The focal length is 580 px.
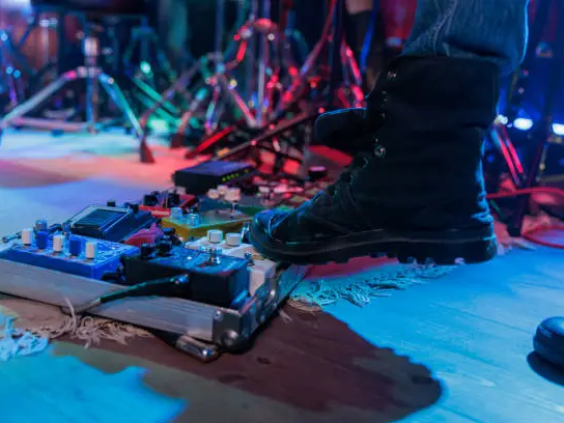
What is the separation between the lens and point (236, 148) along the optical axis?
2.09m

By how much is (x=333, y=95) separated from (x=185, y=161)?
2.41 feet

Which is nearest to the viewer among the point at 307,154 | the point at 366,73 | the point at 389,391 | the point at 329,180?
the point at 389,391

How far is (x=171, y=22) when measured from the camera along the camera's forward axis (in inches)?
161

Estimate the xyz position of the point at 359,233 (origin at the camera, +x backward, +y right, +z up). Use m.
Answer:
(-0.86, 0.11, -0.03)

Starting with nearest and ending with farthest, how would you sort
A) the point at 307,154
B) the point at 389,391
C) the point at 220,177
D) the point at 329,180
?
1. the point at 389,391
2. the point at 220,177
3. the point at 329,180
4. the point at 307,154

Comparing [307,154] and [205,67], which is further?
[205,67]

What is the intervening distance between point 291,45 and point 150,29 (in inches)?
44.4

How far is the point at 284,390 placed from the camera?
714 millimetres

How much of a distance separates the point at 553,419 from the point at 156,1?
3974mm

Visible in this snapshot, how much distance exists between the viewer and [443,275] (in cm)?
120

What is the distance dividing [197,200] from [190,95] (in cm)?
250

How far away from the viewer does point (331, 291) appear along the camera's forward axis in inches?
41.6

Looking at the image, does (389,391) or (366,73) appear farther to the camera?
(366,73)

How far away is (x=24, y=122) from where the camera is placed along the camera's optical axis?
2874 mm

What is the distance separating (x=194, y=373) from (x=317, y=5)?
127 inches

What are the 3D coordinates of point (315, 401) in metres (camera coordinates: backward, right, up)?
(-0.69, 0.04, -0.23)

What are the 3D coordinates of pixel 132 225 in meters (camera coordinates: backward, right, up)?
(-1.12, -0.29, -0.03)

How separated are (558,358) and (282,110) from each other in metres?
1.97

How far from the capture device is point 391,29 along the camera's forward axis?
7.64 ft

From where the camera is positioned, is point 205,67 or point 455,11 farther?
point 205,67

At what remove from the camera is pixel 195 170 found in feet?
4.92

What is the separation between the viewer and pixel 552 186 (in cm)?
222
